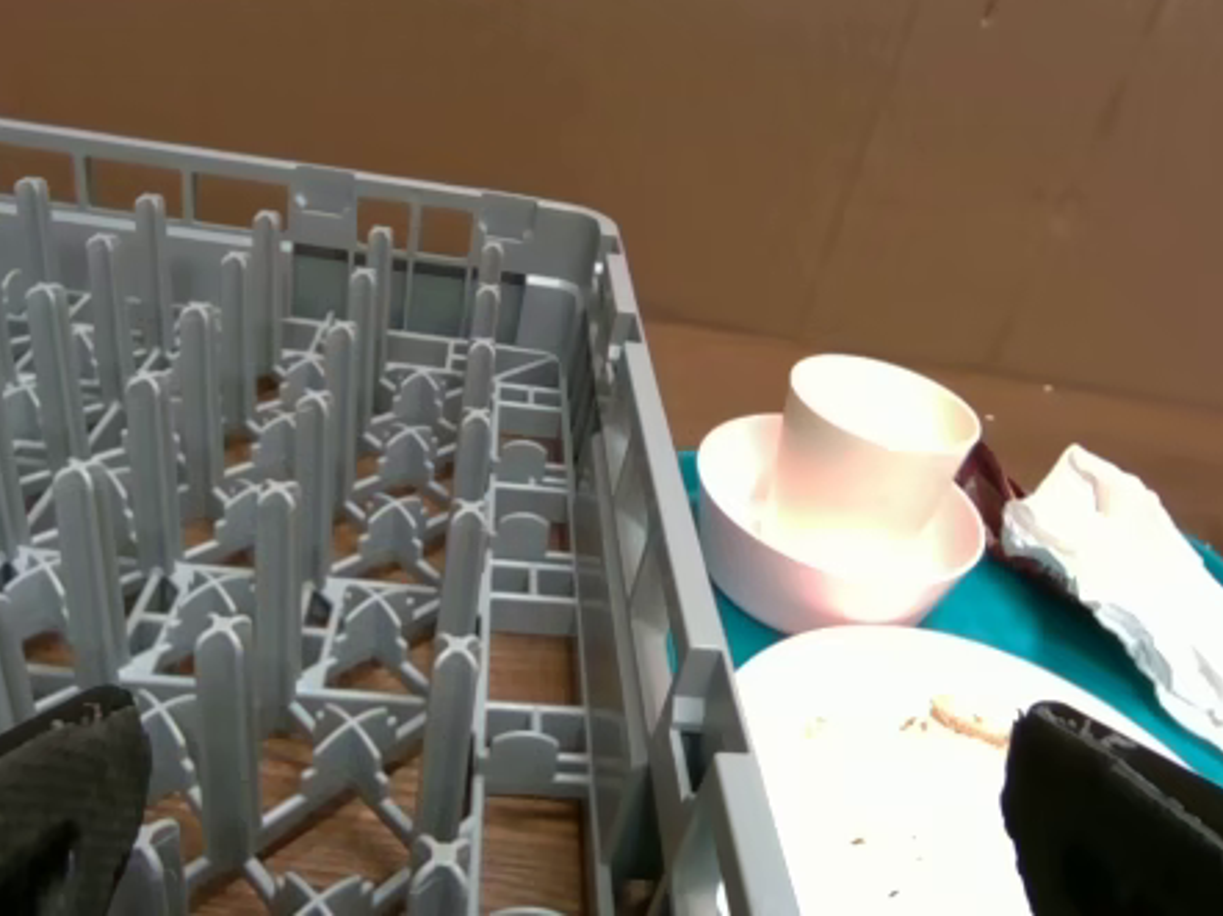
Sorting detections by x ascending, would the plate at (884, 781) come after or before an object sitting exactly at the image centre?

After

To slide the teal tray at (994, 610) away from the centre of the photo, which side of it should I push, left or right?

Left

